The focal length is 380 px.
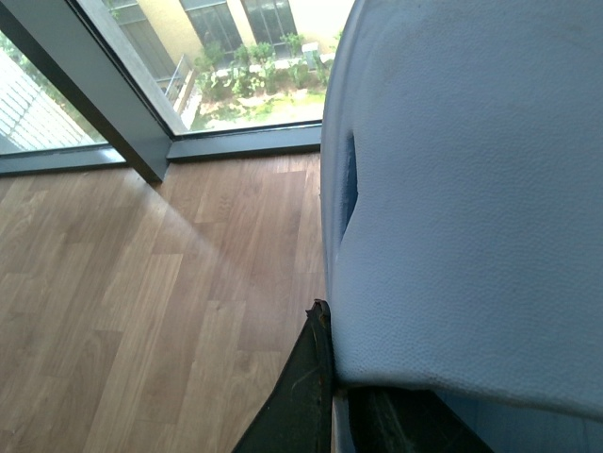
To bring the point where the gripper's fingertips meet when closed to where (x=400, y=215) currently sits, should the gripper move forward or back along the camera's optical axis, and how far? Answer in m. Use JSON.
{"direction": "back", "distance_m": 0.031}

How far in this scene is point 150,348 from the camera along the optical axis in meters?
0.865

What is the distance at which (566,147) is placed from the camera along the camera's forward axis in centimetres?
6.2

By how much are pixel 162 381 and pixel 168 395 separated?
36mm

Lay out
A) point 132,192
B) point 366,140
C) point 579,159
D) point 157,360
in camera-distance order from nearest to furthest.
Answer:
point 579,159 < point 366,140 < point 157,360 < point 132,192

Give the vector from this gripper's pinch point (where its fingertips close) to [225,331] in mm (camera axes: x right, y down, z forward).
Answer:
(-176, 201, 731)

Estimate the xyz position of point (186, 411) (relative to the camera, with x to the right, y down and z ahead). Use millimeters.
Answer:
(-234, 365, 759)

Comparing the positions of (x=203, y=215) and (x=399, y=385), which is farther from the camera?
(x=203, y=215)

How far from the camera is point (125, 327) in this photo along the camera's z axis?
0.915 m

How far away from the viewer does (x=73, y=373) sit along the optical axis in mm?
889

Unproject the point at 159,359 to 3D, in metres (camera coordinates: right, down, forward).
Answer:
(-0.318, 0.287, 0.842)

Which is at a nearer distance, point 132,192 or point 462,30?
point 462,30

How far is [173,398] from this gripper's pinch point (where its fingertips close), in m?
0.804

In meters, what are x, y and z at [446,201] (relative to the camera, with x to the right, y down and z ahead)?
(0.025, -0.005, 0.066)

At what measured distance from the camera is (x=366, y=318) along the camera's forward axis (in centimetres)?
7.0

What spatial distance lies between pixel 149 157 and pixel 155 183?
8.9 cm

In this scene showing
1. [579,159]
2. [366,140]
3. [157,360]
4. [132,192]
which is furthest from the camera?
[132,192]

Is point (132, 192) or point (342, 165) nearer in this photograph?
point (342, 165)

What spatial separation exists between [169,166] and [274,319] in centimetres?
65.9

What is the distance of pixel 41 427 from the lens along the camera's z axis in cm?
83.8

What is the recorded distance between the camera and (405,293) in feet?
0.216

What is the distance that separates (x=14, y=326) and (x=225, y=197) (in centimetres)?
66.9

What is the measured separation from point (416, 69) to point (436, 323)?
50 millimetres

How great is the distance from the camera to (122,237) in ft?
3.549

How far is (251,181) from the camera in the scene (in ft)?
3.483

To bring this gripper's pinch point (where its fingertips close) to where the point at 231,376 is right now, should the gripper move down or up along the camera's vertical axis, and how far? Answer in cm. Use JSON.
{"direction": "down", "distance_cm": 27.6}
